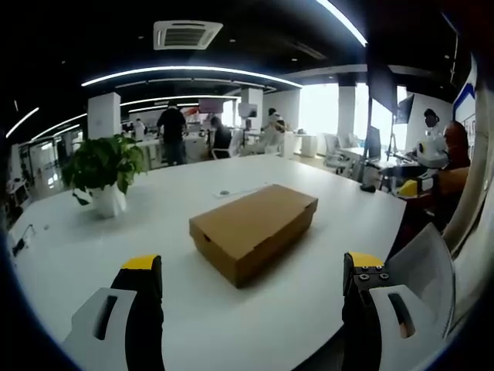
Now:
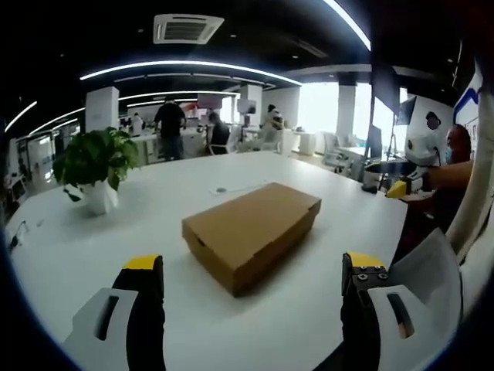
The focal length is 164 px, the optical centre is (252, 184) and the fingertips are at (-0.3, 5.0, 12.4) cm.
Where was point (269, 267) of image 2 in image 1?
[267, 262]
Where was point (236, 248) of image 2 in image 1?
[238, 241]
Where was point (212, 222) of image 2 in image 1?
[217, 221]
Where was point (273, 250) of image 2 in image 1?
[271, 246]
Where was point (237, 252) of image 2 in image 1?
[239, 245]
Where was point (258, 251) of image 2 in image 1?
[258, 244]
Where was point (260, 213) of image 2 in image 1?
[260, 212]
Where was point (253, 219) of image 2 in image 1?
[254, 217]
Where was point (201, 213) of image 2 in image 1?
[206, 213]
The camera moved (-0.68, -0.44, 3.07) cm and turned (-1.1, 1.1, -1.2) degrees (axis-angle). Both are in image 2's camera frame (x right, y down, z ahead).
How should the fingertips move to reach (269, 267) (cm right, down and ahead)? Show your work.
Same point in image 1: (267, 262)
Lens distortion: small
Without the rotation = (267, 262) rotated by (1.1, -1.1, 1.2) degrees = (262, 258)
Disparity in y = 258 - 267 = -9 px, too small to triangulate
Depth by eye ≈ 29.2 cm
Right of the camera ≈ 3.3 cm
Down from the camera ≈ 16.5 cm
Offset = (right, down, depth) - fingertips = (3.3, 16.5, 29.2) - (-0.3, 5.0, 12.4) = (3.6, 11.5, 16.8) cm
Is that point where the fingertips would close? no
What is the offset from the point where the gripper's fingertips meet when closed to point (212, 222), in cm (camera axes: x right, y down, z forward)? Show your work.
Same point in image 1: (217, 221)
Lens distortion: small
Without the rotation = (217, 221) rotated by (1.1, -1.1, 1.2) degrees = (213, 217)
Disparity in y = 217 - 222 = -5 px, too small to triangulate
Depth by eye ≈ 28.8 cm
Right of the camera ≈ -7.4 cm
Down from the camera ≈ 7.1 cm
Offset = (right, down, depth) - fingertips = (-7.4, 7.1, 28.8) - (-0.3, 5.0, 12.4) = (-7.1, 2.1, 16.4) cm
Is that point where the fingertips would close? no
